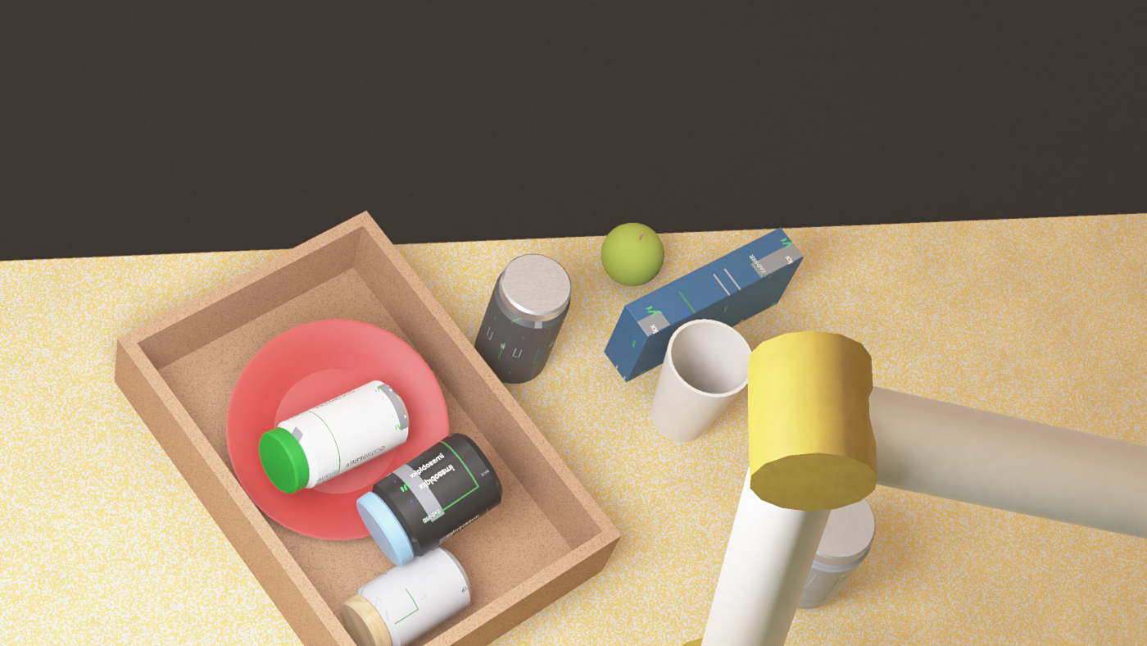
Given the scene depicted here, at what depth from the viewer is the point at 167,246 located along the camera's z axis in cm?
273.7

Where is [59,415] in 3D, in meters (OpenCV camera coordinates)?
(-0.445, 0.080, 1.894)

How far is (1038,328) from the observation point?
216.8 cm

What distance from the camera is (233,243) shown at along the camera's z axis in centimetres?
276.0

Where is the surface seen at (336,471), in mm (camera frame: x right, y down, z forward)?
(-198, 124, 1828)

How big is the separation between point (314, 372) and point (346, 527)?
0.455 ft

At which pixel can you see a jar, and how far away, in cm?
(523,317), 190.7 cm

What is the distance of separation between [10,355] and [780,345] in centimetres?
83.0

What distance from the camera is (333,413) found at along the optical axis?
1829 mm

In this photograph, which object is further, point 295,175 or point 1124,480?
point 295,175

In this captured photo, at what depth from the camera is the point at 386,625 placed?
5.902 ft

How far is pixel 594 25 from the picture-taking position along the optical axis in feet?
10.054

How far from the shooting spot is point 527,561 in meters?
1.916

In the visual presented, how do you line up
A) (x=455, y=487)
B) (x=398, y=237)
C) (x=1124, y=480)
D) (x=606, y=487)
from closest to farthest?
1. (x=1124, y=480)
2. (x=455, y=487)
3. (x=606, y=487)
4. (x=398, y=237)

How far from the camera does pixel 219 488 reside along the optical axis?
182.4 cm

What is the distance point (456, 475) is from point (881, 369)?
496mm

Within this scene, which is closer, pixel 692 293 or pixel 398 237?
pixel 692 293

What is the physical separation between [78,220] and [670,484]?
105.8cm
